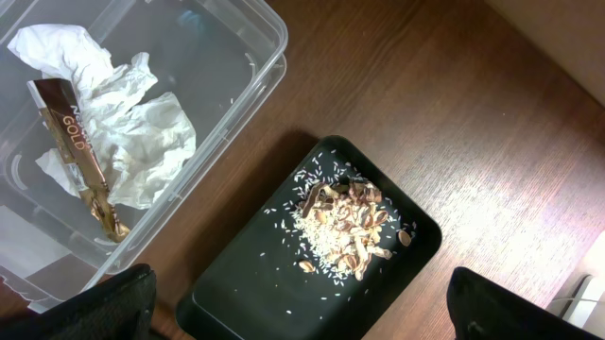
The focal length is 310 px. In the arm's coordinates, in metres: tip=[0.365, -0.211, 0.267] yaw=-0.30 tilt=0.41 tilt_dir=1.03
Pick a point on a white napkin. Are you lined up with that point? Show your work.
White napkin: pixel (142, 135)
Going straight down, the gripper lands at: (277, 192)
Offset right in the picture ~ -0.144 m
Offset up in the picture ~ 0.062 m
Picture right, in the arm's axes = (cos(yaw), sin(yaw)) = (cos(-0.30), sin(-0.30)) = (0.955, -0.296)
Picture up, in the arm's axes = (-sin(yaw), cos(yaw)) = (0.296, 0.955)
Move = offset right * picture right + offset up * picture up = -0.144 * (0.955, -0.296) + 0.062 * (0.296, 0.955) = (-0.119, 0.102) m
Goal = tip + move = (0.365, -0.211) + (-0.119, 0.102) = (0.246, -0.109) m
Length of the move = sqrt((-0.119)**2 + 0.102**2) = 0.157 m
Lined up (within 0.02 m)? 0.157 >= 0.02, so no
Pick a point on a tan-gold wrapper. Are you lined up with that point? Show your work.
Tan-gold wrapper: pixel (51, 91)
Going straight down, the gripper lands at: (277, 192)
Offset right in the picture ~ -0.208 m
Offset up in the picture ~ 0.099 m
Picture right, in the arm's axes = (cos(yaw), sin(yaw)) = (cos(-0.30), sin(-0.30)) = (0.955, -0.296)
Picture up, in the arm's axes = (-sin(yaw), cos(yaw)) = (0.296, 0.955)
Move = offset right * picture right + offset up * picture up = -0.208 * (0.955, -0.296) + 0.099 * (0.296, 0.955) = (-0.169, 0.156) m
Goal = tip + move = (0.365, -0.211) + (-0.169, 0.156) = (0.196, -0.055) m
Length of the move = sqrt((-0.169)**2 + 0.156**2) = 0.230 m
Lined up (within 0.02 m)? 0.230 >= 0.02, so no
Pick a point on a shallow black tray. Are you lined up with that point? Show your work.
Shallow black tray: pixel (240, 298)
Going straight down, the gripper lands at: (277, 192)
Offset right in the picture ~ -0.043 m
Offset up in the picture ~ -0.129 m
Picture right, in the arm's axes = (cos(yaw), sin(yaw)) = (cos(-0.30), sin(-0.30)) = (0.955, -0.296)
Picture up, in the arm's axes = (-sin(yaw), cos(yaw)) = (0.296, 0.955)
Move = offset right * picture right + offset up * picture up = -0.043 * (0.955, -0.296) + (-0.129) * (0.296, 0.955) = (-0.079, -0.110) m
Goal = tip + move = (0.365, -0.211) + (-0.079, -0.110) = (0.286, -0.321) m
Length of the move = sqrt((-0.079)**2 + (-0.110)**2) = 0.135 m
Lined up (within 0.02 m)? 0.135 >= 0.02, so no
